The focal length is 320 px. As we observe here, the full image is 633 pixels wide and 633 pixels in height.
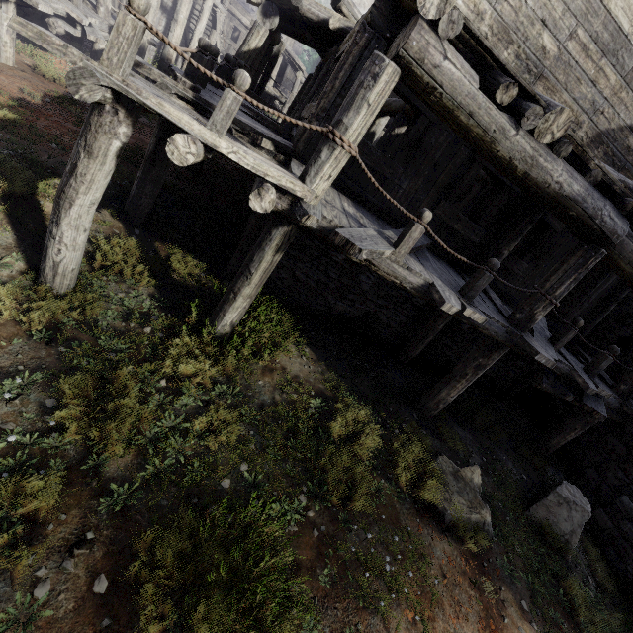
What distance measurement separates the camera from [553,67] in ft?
19.2

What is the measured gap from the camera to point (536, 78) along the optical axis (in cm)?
595

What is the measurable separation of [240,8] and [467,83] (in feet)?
97.0

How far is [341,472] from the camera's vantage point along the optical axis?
4527 millimetres

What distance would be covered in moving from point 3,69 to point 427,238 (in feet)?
36.6

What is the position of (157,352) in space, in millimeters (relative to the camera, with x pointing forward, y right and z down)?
(4617, -2316, 527)

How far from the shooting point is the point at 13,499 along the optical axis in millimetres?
2607

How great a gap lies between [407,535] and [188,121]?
5751mm

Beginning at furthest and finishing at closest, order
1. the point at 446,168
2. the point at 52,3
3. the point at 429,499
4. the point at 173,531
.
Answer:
1. the point at 52,3
2. the point at 446,168
3. the point at 429,499
4. the point at 173,531

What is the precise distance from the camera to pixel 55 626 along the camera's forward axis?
236 centimetres

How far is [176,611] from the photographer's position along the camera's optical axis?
273 centimetres

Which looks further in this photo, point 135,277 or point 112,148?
point 135,277

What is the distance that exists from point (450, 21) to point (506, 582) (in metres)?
7.24

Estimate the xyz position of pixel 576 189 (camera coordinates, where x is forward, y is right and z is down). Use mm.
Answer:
(4566, 3746, -1834)

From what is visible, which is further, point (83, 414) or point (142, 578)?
point (83, 414)

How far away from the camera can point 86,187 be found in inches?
151

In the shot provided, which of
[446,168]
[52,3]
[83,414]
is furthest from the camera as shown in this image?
[52,3]

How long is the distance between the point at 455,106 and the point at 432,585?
5918 mm

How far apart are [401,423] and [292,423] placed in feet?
8.31

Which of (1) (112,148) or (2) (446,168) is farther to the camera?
(2) (446,168)

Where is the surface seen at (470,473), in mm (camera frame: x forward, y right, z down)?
(5320, 2585, 2635)

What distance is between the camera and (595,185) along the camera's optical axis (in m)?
5.13

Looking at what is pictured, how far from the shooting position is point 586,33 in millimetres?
5598
